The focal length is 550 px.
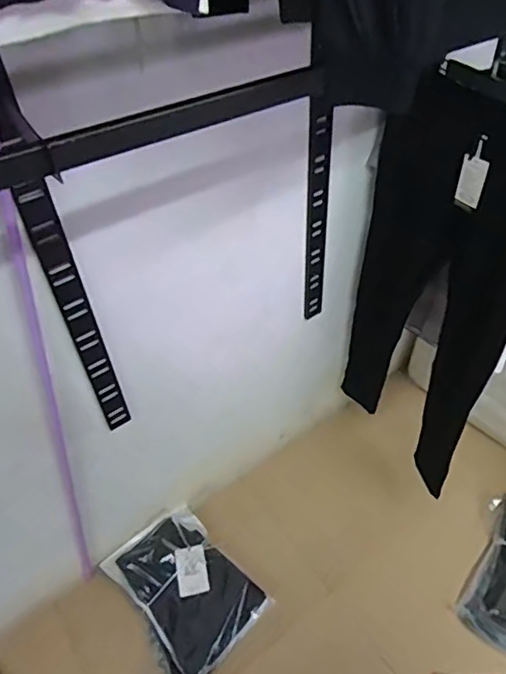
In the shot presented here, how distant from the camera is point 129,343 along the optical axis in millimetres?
1227

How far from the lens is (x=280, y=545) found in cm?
162.3

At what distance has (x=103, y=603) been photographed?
60.86 inches

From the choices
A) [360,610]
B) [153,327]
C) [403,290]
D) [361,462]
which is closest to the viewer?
[153,327]

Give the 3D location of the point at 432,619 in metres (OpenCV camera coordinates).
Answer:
(0.475, 0.742, 1.466)

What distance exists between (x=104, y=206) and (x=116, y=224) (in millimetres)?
63

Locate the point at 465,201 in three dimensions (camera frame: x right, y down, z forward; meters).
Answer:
(0.400, -0.255, 1.005)

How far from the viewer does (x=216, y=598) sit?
149.4 cm

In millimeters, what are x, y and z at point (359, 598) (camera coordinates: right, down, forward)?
(293, 712, 1523)

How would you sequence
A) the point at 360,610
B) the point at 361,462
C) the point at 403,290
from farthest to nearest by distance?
1. the point at 361,462
2. the point at 360,610
3. the point at 403,290

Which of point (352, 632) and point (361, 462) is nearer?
point (352, 632)

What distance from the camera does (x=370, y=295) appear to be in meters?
1.468

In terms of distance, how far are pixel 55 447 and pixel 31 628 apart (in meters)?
0.688

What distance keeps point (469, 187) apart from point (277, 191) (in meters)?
0.372

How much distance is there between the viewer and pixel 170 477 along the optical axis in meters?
1.580

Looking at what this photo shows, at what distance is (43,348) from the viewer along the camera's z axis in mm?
1014

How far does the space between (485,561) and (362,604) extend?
1.192 ft

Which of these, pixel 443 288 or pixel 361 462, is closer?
pixel 443 288

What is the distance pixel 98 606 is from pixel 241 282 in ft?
3.236

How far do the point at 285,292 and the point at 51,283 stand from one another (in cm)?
59.3

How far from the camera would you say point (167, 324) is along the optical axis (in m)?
1.248

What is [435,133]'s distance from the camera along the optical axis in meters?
1.025

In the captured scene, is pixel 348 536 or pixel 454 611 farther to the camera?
pixel 348 536
